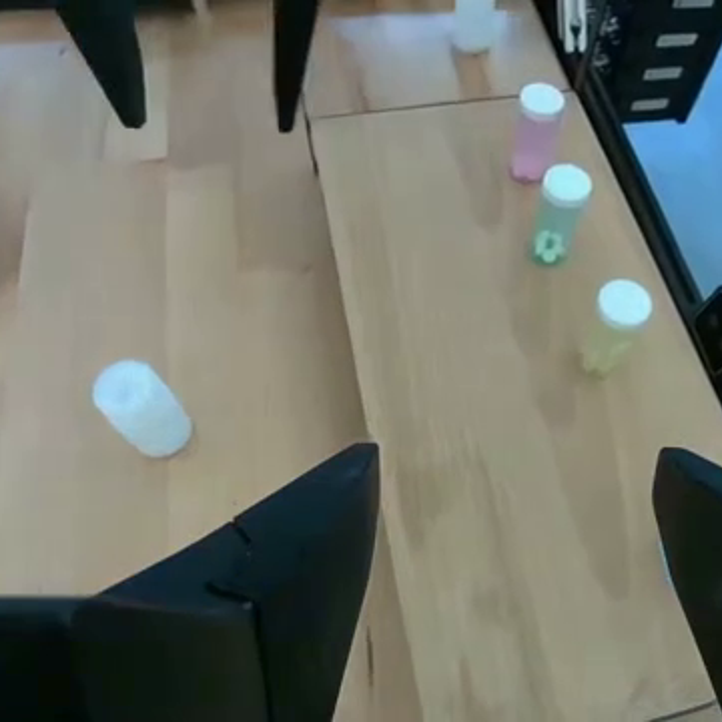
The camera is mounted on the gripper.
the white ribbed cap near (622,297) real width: 3 cm
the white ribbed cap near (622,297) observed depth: 32 cm
